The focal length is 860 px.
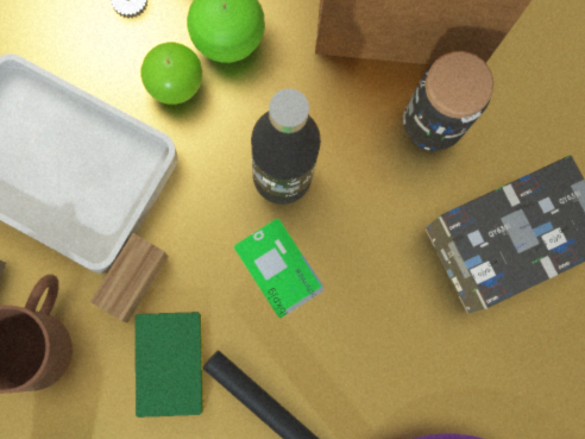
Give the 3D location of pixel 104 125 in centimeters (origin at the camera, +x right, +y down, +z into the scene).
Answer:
(-19.2, -9.6, 87.4)

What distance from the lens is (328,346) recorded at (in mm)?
847

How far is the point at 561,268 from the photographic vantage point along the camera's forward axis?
2.583ft

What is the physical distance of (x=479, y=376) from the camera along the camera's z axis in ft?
2.778

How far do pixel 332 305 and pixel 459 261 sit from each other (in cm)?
13.5

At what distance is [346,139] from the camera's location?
88.3cm

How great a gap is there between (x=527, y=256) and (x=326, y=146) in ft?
0.749

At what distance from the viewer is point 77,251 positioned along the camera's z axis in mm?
851

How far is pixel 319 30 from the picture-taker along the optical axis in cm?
83.5

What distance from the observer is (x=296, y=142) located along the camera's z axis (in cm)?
69.2

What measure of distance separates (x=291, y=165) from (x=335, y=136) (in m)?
0.171

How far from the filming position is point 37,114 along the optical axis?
34.39 inches

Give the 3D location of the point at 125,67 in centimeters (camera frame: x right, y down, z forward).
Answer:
(-17.3, -15.8, 88.8)
